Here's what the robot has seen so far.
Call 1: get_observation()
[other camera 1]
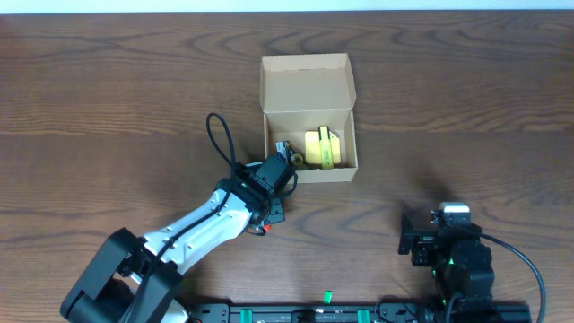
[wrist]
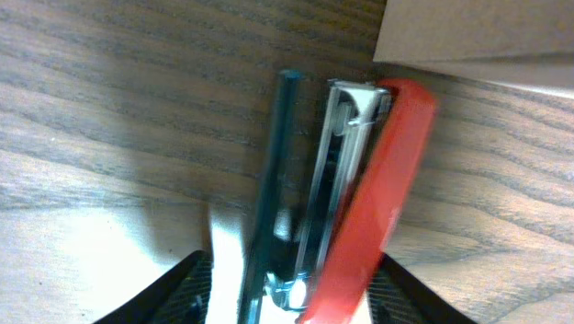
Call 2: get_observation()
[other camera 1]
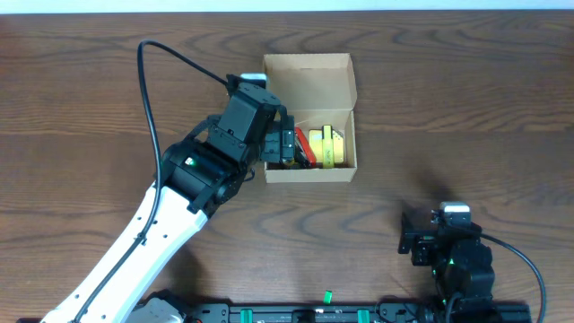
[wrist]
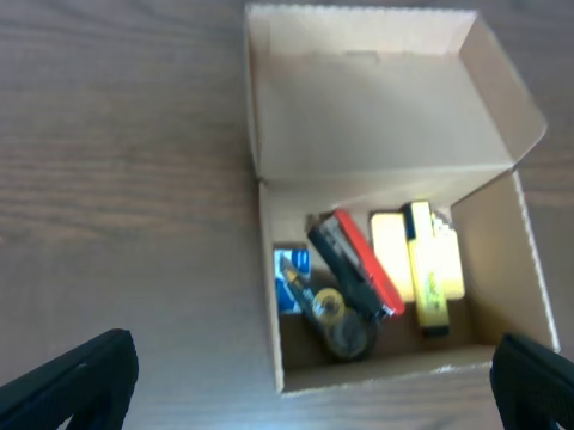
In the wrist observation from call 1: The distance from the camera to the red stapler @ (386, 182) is 7.3 cm.
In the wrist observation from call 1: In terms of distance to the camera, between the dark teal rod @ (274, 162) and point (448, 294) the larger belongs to point (448, 294).
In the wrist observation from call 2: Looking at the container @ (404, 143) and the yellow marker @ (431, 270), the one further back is the yellow marker.
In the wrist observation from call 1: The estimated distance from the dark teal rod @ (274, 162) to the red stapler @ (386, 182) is 3.3 cm.
